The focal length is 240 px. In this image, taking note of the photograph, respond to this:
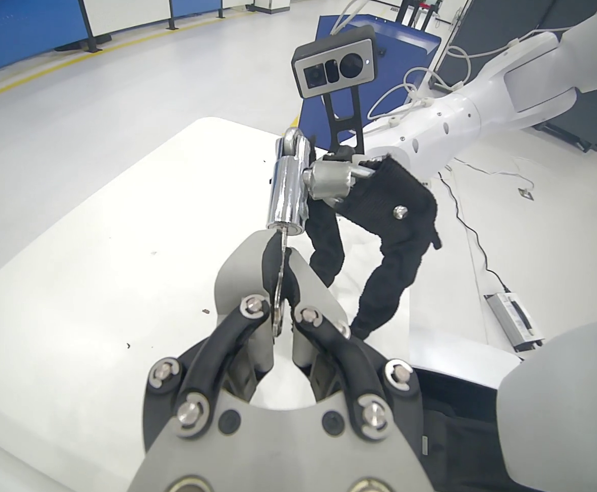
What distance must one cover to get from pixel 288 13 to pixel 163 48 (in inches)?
133.40

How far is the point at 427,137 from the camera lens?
31.9cm

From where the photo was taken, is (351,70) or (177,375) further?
(351,70)

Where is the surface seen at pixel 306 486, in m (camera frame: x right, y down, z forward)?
(0.002, 0.050, 0.047)

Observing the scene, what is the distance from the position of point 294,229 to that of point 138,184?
0.47 metres

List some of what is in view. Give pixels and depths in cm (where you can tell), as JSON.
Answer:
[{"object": "lock", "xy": [288, 191], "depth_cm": 11.5}, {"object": "small flat key", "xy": [277, 310]}]

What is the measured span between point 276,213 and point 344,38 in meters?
0.17

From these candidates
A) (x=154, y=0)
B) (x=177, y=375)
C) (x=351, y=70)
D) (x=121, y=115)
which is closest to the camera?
(x=177, y=375)

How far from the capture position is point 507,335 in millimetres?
1157

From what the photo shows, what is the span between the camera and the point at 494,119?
0.35 meters

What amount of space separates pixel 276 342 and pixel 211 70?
3.03 meters

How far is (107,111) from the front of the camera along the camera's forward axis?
1681 millimetres

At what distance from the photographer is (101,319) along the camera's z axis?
0.962ft

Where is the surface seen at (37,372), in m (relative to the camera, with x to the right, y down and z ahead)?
(-0.302, 0.147, 0.239)

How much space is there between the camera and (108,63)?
7.287 ft

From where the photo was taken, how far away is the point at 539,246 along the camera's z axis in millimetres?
1659

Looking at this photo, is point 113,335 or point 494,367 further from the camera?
point 494,367

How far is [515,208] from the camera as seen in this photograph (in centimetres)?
189.7
